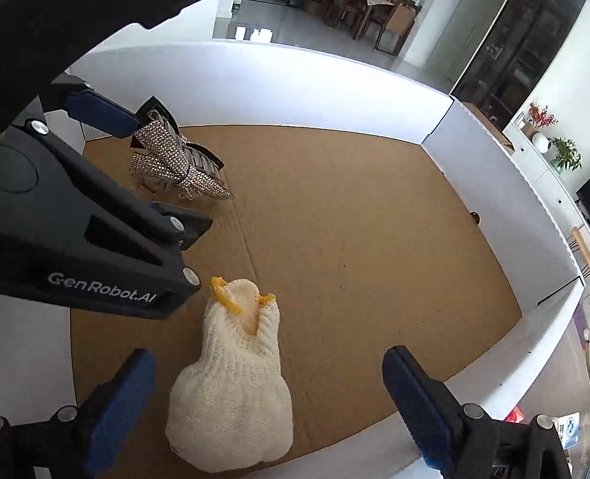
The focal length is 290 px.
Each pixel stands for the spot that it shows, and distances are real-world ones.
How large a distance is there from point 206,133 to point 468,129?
35.4cm

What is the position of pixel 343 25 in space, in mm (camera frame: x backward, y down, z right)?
(-3392, -3160, 778)

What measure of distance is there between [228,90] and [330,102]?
0.112 meters

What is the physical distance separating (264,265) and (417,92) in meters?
0.296

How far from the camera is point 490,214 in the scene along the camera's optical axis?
0.336 metres

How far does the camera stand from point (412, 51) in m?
3.515

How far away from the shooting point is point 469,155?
0.355m

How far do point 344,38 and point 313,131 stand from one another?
12.844 feet

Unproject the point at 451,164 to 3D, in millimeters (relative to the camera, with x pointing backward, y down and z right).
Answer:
(-383, -117, 235)

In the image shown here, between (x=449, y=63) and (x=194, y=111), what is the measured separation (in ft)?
15.210

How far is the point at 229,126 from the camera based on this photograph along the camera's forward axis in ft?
0.903

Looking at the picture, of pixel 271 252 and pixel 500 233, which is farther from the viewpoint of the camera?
pixel 500 233

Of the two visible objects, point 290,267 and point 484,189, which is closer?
point 290,267

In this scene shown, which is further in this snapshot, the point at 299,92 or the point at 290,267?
the point at 299,92

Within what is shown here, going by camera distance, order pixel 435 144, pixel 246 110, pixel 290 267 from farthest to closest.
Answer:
pixel 435 144 > pixel 246 110 > pixel 290 267

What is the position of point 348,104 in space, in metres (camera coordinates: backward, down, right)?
(-0.303, -0.154, 0.063)

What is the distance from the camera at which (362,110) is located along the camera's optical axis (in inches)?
12.46

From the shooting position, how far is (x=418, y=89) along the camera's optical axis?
0.308 metres

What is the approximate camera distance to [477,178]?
35.1cm

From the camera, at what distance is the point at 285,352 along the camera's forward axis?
165 mm

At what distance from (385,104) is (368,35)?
14.412 ft

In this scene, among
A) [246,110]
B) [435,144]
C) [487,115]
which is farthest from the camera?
[487,115]

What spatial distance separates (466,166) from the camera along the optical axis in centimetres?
36.3
